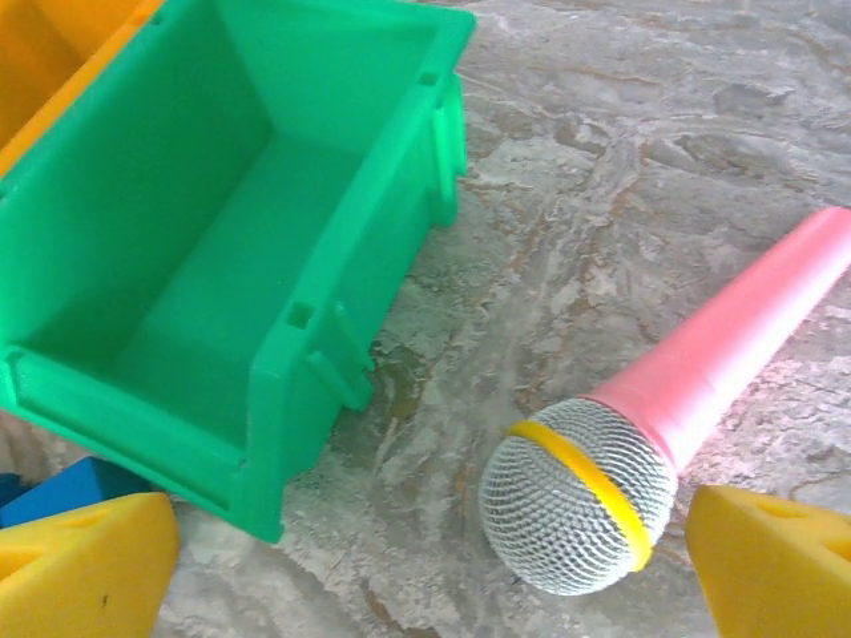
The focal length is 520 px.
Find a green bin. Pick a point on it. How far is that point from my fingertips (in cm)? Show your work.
Where the fingertips would meet: at (433, 516), depth ~ 9.3 cm
Green bin: at (200, 265), depth ~ 23.3 cm
Forward = object depth - fingertip depth = 23.3 - 9.3 = 14.0 cm
Right of the fingertips ~ -10.4 cm
Down from the fingertips ~ -6.0 cm
Total distance = sqrt(forward**2 + right**2 + down**2) = sqrt(14.0**2 + (-10.4)**2 + (-6.0)**2) = 18.4 cm
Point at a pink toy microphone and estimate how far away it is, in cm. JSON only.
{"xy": [585, 492], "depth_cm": 12.8}
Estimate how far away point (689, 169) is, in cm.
23.3
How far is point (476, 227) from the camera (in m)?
0.23
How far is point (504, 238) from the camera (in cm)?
22.8
